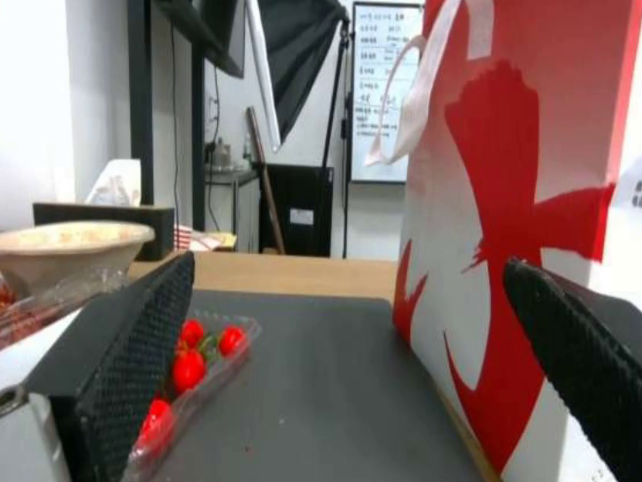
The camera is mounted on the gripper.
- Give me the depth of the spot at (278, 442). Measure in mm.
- 295 mm
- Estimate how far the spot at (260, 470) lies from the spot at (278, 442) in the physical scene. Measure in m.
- 0.03 m
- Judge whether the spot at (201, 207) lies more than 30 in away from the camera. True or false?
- true
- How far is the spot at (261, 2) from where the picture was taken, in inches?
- 48 in
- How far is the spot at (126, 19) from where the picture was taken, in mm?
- 962 mm
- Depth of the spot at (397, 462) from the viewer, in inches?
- 11 in
